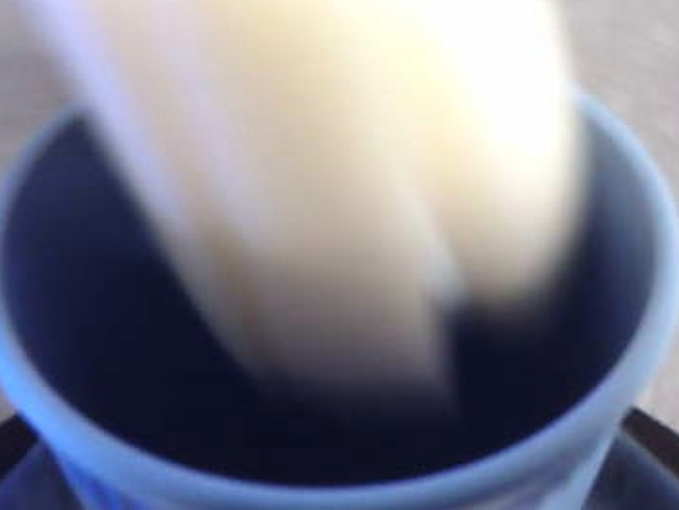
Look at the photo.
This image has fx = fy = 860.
The surface at (120, 485) to the surface at (287, 231), how far? Answer in a sentence.
Answer:
Taking depth into account, the surface at (120, 485) and the surface at (287, 231) are 71 millimeters apart.
Measure the straight-line distance from the surface at (418, 389) to the surface at (168, 337). Answer in a sentence.
Answer:
The straight-line distance between the surface at (418, 389) and the surface at (168, 337) is 42 millimeters.
What is the distance between the camera and the surface at (502, 393)? Answer in a sentence.
Answer:
The surface at (502, 393) has a depth from the camera of 138 millimeters.
